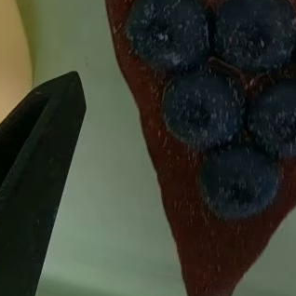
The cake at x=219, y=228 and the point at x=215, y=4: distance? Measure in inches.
1.7 inches
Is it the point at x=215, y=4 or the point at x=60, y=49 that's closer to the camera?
the point at x=215, y=4
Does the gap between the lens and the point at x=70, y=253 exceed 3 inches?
yep
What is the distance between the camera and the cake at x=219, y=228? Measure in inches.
4.8 inches
